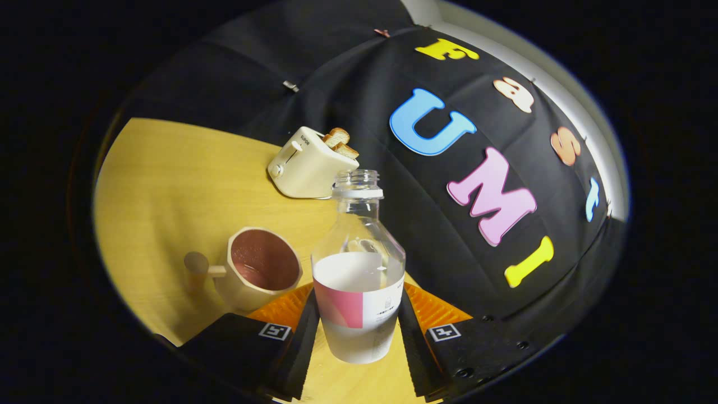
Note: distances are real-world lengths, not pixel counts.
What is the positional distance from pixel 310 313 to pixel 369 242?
0.065 meters

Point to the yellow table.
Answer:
(179,185)

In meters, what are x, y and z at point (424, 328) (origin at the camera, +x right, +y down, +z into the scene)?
(0.032, 0.073, 0.075)

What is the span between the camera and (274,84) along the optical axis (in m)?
0.648

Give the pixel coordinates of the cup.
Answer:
(259, 269)

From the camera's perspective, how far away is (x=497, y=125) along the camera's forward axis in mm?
555

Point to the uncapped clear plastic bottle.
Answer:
(359, 264)

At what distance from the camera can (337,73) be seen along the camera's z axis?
2.436 ft

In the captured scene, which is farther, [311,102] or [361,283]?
[311,102]

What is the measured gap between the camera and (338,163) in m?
0.449

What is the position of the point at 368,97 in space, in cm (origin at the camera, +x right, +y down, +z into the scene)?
(2.3, -61.9, 73.4)

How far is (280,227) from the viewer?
1.118ft

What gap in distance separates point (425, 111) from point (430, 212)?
0.499 metres

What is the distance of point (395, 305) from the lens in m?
0.104

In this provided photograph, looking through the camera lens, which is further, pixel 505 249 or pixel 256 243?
pixel 505 249

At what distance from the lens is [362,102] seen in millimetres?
747

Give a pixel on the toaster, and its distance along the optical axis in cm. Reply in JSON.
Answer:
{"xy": [309, 165], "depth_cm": 40.0}

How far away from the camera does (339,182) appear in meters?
0.105

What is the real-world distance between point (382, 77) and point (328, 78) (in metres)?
0.303

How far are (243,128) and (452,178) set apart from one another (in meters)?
1.048

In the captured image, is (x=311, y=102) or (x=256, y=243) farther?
(x=311, y=102)
